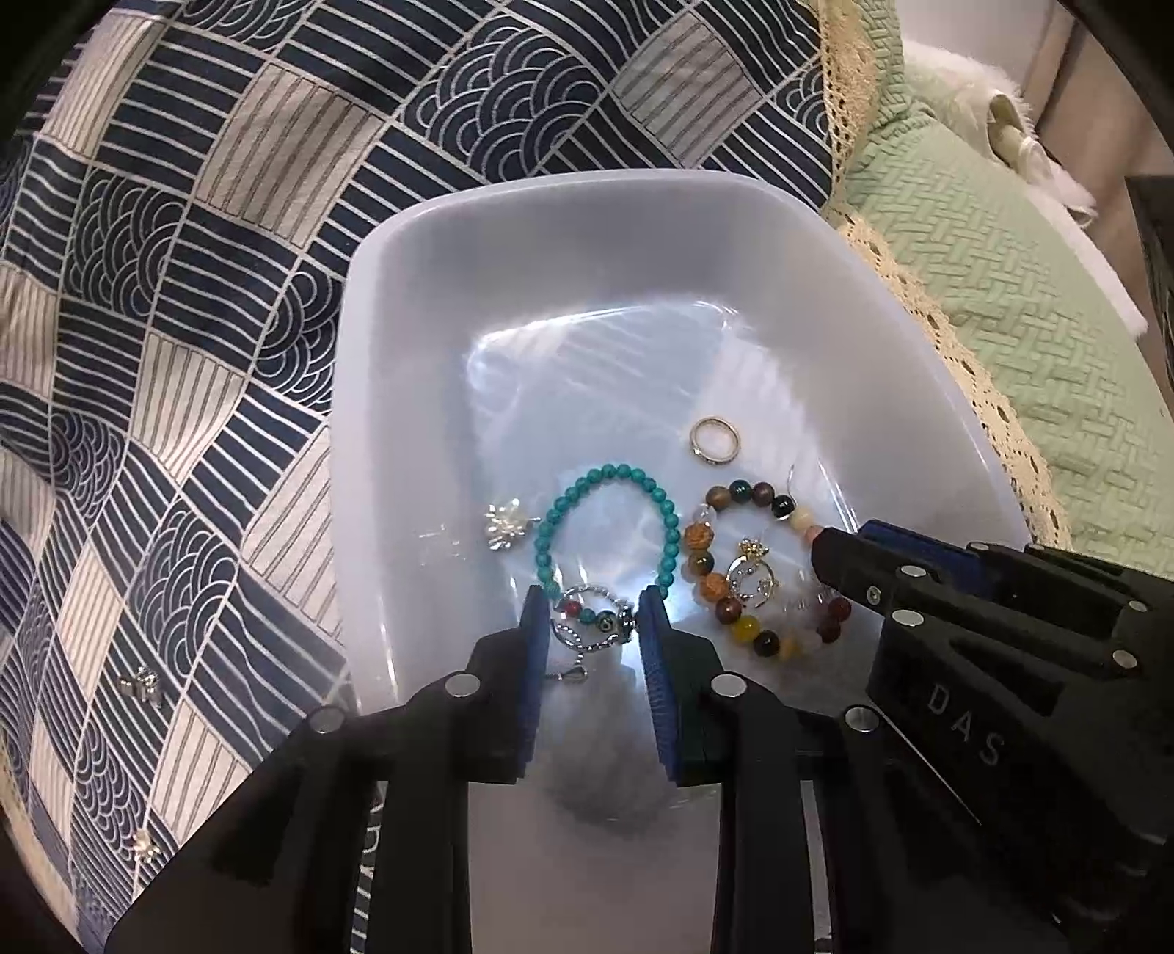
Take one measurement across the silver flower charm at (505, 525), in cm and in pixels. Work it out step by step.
Real size ≈ 1.8 cm
Edge pixels: (488, 508), (520, 540)
Apparent size = √((520 - 488)² + (540 - 508)²) = 45 px
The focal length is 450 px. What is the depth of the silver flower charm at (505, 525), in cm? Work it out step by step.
Distance from the camera = focal length × real size / apparent size = 450 × 1.8 / 45 = 18.0 cm
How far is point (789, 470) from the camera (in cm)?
18.6
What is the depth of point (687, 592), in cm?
16.2
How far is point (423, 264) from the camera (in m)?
0.162
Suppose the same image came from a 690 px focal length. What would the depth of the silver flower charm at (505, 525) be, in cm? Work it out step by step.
Distance from the camera = focal length × real size / apparent size = 690 × 1.8 / 45 = 27.6 cm
